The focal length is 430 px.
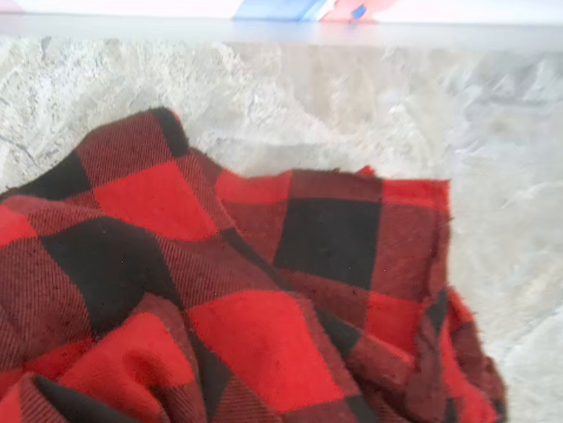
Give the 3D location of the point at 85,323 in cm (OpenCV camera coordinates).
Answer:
(-5.5, 2.9, 11.2)

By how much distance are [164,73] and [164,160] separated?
0.281 feet

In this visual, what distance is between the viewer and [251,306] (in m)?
0.136

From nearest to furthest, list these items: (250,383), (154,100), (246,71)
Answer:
1. (250,383)
2. (154,100)
3. (246,71)

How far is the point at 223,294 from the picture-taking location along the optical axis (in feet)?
0.443

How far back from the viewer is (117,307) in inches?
4.68

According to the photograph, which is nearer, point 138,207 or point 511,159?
point 138,207

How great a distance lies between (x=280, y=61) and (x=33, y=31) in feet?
0.452

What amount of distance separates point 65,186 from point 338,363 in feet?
0.385

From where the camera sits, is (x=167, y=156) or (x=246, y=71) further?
(x=246, y=71)

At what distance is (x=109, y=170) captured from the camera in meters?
0.167

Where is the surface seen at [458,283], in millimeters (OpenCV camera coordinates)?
(82, 35, 244)

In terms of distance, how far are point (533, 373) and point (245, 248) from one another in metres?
0.161

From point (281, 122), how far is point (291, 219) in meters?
0.073

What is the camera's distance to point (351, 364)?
150 mm

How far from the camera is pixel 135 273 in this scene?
12.9cm

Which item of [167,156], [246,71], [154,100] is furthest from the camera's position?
[246,71]

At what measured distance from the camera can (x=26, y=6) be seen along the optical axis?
0.794 feet

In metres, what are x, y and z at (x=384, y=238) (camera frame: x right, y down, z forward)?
(0.038, 0.011, 0.192)

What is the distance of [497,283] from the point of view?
25.0 centimetres

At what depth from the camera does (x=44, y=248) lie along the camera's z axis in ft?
0.388

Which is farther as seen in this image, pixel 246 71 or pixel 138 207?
pixel 246 71
